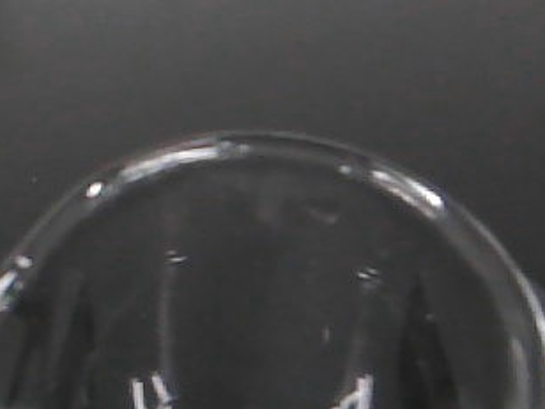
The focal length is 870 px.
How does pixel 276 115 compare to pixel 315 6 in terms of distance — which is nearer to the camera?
pixel 276 115

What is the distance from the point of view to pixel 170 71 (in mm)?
501

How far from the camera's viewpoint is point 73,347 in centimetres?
10.9

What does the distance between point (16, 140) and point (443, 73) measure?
0.753 feet

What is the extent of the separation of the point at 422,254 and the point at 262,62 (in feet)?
1.320

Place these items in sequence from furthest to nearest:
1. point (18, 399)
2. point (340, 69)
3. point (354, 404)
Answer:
point (340, 69) → point (354, 404) → point (18, 399)

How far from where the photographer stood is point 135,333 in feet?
0.384

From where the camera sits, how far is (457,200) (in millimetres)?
377

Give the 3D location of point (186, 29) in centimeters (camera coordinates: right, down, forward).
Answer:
(-5.5, -11.2, 55.0)

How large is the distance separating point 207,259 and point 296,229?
1.2cm

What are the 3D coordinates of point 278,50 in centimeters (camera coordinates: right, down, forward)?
(0.4, -9.1, 51.4)

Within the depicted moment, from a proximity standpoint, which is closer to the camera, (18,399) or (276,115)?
(18,399)

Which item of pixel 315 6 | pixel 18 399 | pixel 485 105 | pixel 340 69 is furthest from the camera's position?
pixel 315 6

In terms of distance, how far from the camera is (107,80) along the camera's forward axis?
0.495 metres

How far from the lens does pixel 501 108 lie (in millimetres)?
441

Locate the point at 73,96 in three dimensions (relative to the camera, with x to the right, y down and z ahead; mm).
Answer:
(-111, -60, 481)

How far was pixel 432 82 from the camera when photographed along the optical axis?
469 millimetres

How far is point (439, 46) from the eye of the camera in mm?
505

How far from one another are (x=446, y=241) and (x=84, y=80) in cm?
41.7

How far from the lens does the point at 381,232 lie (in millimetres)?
113

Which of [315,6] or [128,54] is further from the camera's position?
[315,6]

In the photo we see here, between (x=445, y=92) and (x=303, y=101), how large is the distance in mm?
74
